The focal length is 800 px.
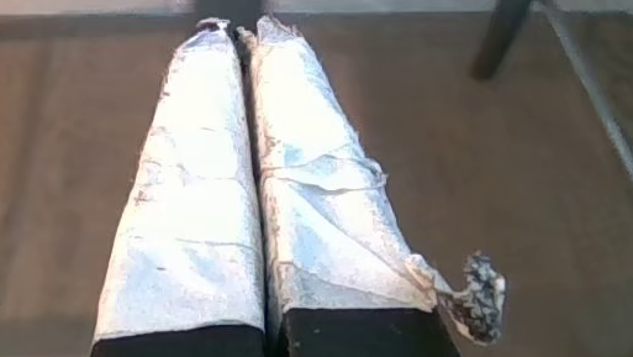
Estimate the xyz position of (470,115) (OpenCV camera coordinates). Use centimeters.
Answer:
(17.9, -7.7, 99.6)

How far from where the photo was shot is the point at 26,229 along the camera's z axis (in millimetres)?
808

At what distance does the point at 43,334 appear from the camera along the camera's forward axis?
2.466ft

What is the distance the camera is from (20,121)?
0.883m

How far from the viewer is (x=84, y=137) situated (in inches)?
34.86

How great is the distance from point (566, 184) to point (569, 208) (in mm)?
31

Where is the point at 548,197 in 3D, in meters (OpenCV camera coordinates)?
(0.250, 0.018, 0.945)

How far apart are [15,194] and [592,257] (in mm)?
611

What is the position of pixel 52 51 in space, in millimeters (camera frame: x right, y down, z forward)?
(-326, -157, 953)

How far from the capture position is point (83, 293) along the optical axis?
0.786m

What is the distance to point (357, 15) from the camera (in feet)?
3.509

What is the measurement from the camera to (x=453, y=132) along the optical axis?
97.6cm

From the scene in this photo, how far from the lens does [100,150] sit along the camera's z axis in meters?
0.881

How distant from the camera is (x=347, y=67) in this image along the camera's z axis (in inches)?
40.04
